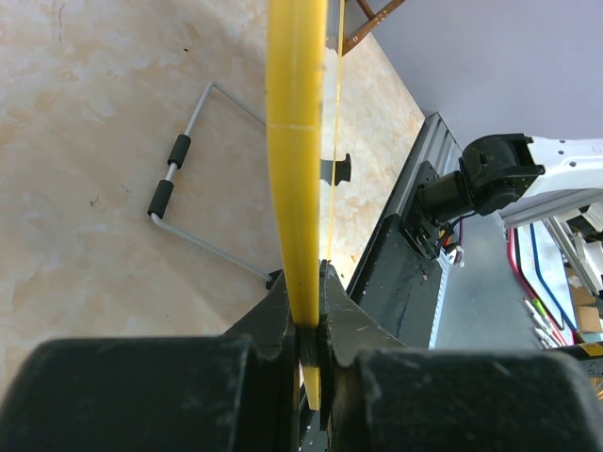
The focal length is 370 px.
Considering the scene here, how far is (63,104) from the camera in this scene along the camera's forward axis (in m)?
0.226

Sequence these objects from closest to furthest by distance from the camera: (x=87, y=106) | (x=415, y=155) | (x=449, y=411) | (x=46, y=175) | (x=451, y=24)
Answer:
1. (x=449, y=411)
2. (x=46, y=175)
3. (x=87, y=106)
4. (x=415, y=155)
5. (x=451, y=24)

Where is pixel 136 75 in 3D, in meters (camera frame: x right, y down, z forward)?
(-0.127, -0.112, 0.272)

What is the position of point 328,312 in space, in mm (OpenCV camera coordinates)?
(6, 22, 96)

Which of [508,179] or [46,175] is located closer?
[46,175]

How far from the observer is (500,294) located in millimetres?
664

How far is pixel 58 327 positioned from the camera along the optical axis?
0.608ft

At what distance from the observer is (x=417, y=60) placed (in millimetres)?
707

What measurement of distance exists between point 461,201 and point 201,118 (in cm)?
33.2

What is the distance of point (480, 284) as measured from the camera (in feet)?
2.001

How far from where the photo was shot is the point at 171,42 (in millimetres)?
308

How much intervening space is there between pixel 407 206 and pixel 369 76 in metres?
0.234

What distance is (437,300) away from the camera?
47.6cm

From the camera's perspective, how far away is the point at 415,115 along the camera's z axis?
0.684 metres

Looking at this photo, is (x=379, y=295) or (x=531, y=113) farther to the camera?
(x=531, y=113)

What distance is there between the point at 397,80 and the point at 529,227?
57.7 centimetres

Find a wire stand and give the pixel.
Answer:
(179, 151)

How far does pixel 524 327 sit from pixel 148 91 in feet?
2.418
